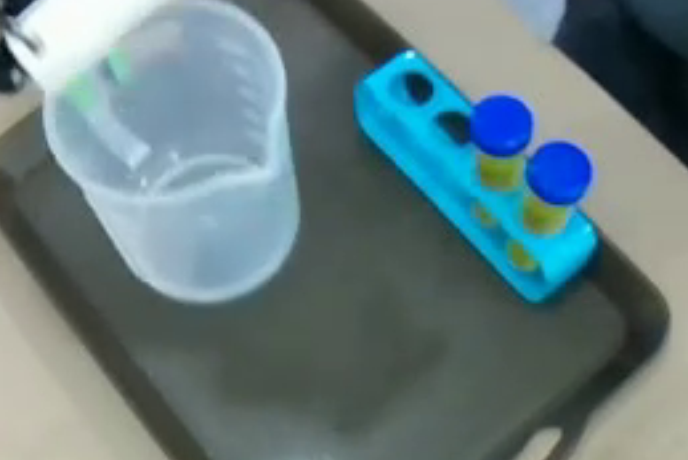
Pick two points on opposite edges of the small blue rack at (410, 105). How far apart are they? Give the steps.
Physical span ≈ 17.3 cm
Opposite edges: (371, 75), (572, 276)
Span in the image = √((572 − 371)² + (276 − 75)²) = 284 px
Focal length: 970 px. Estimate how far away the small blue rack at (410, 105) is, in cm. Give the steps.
Depth = focal length × physical span / span in the image = 970 × 17.3 / 284 = 59.1 cm
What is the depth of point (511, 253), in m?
0.578
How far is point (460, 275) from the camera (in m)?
0.596
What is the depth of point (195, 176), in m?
0.473
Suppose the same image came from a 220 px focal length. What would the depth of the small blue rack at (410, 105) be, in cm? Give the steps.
Depth = focal length × physical span / span in the image = 220 × 17.3 / 284 = 13.4 cm
